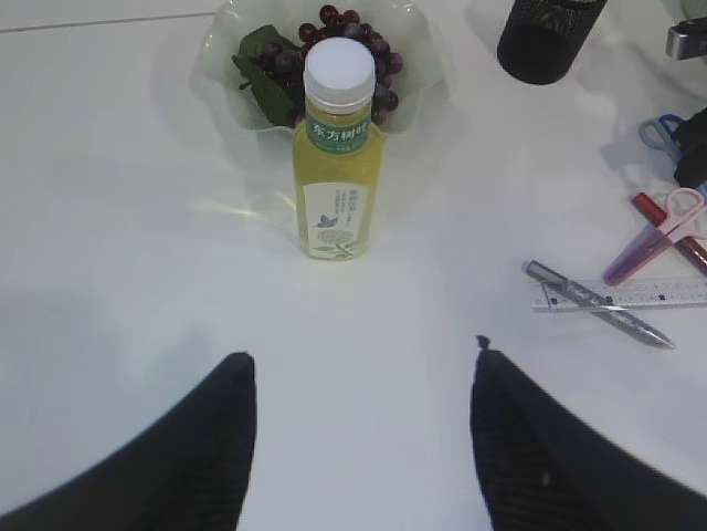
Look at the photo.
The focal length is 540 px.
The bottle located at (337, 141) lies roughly 233 millimeters from the fingertips.
